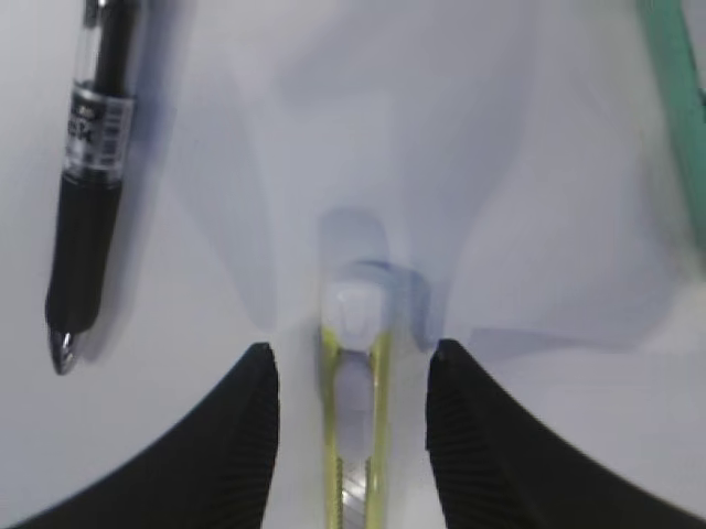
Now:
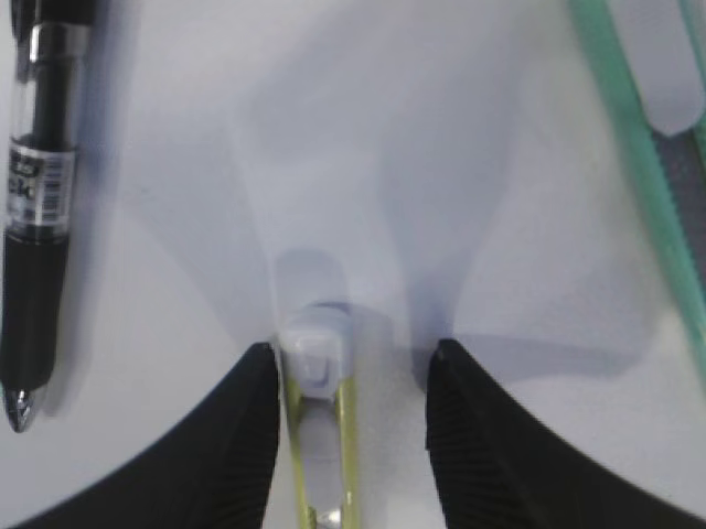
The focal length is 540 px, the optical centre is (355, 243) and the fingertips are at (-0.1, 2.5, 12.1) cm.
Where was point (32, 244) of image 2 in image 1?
[87, 187]
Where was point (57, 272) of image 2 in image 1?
[109, 218]
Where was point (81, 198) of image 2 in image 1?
[135, 149]
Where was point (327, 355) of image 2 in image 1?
[366, 308]
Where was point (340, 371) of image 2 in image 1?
[378, 325]
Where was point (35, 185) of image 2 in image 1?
[96, 130]
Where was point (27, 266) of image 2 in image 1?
[81, 209]
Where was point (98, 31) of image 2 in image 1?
out of view
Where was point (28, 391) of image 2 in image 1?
[72, 335]
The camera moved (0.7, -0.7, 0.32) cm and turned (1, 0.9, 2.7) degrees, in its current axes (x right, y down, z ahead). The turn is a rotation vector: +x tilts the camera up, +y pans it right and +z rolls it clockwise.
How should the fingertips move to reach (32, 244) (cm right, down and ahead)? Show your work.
In image 1: (87, 187)
Lens distortion: small
Corrected for the turn = (87, 187) rotated by (-1, -0.9, -2.7) degrees = (75, 209)
Shift in x = 75 - 32 = 43 px
Pixels from centre = 75 - 355 = -280 px
Depth = (focal length * move right - pixels from centre * move ahead) / shift = (540 * 0.7 - (-280) * 0.32) / 43 = (378 - (-89.6)) / 43 = 467.6 / 43 = 10.9 cm
Right of the camera = (x - centre x) * depth / focal length = (32 - 355) * 10.9 / 540 = -6.5 cm
Down from the camera = (y - centre y) * depth / focal length = (244 - 243) * 10.9 / 540 = 0.0 cm
Offset = (right, down, depth) - fingertips = (-6.5, 0.0, 10.9) - (-0.1, 2.5, 12.1) = (-6.4, -2.5, -1.2) cm
Between the fingers? no
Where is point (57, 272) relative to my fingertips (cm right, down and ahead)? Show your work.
In image 1: (109, 218)
Lens distortion: small
Corrected for the turn = (109, 218) rotated by (-1, -0.9, -2.7) degrees = (98, 239)
Shift in x = 98 - 57 = 41 px
Pixels from centre = 98 - 355 = -257 px
Depth = (focal length * move right - pixels from centre * move ahead) / shift = (540 * 0.7 - (-257) * 0.32) / 41 = (378 - (-82.24)) / 41 = 460.24 / 41 = 11.2 cm
Right of the camera = (x - centre x) * depth / focal length = (57 - 355) * 11.2 / 540 = -6.2 cm
Down from the camera = (y - centre y) * depth / focal length = (272 - 243) * 11.2 / 540 = 0.6 cm
Offset = (right, down, depth) - fingertips = (-6.2, 0.6, 11.2) - (-0.1, 2.5, 12.1) = (-6.1, -1.9, -0.9) cm
Between the fingers? no
